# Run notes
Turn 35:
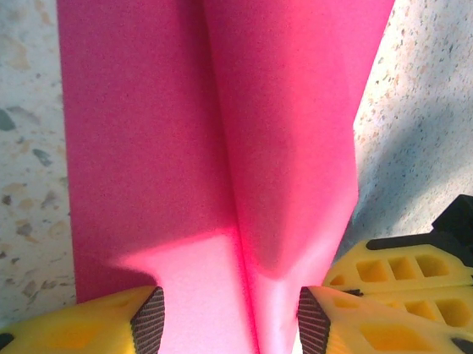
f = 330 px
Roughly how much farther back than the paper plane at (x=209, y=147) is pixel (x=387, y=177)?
9.1 centimeters.
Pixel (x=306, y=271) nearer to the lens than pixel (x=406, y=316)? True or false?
False.
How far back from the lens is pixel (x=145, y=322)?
7.6 centimeters.
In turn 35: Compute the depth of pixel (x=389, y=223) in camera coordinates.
20.9 centimeters.
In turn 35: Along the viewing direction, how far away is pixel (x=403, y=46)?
13.1 centimeters.
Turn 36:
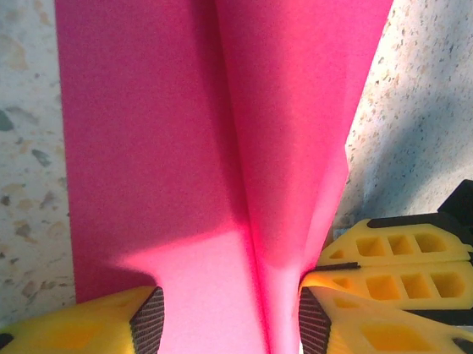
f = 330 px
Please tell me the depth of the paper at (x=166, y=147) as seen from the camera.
7.5 centimeters.
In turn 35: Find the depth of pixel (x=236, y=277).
11.2 centimeters.
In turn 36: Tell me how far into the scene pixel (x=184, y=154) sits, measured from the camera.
7.9 centimeters.
